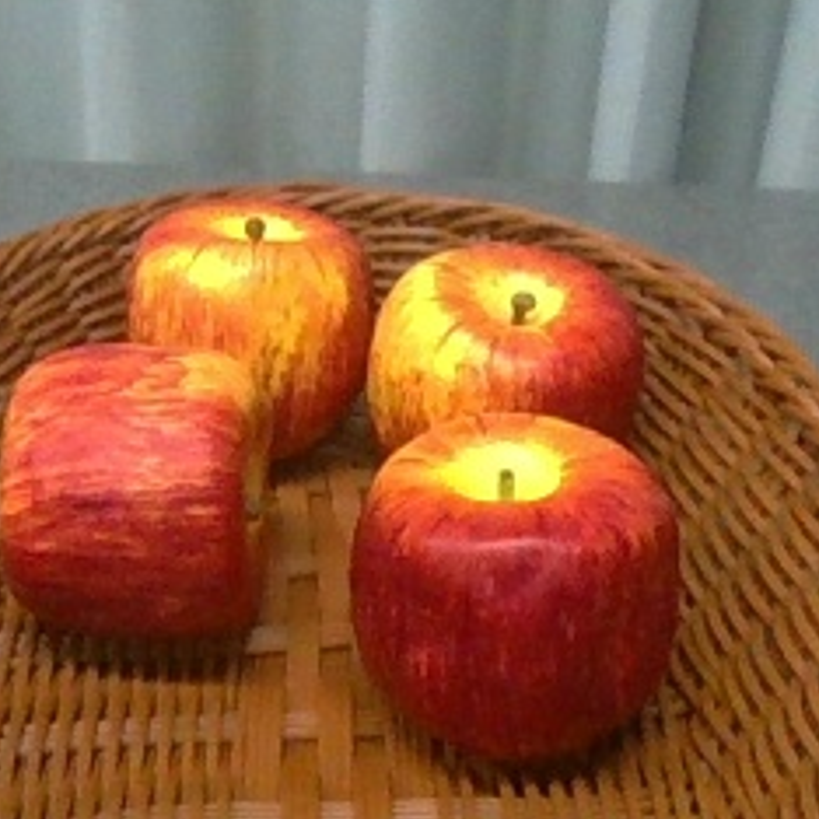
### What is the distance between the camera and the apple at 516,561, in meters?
Estimated at 0.260 meters.

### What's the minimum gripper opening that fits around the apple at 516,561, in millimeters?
roughly 65 millimeters

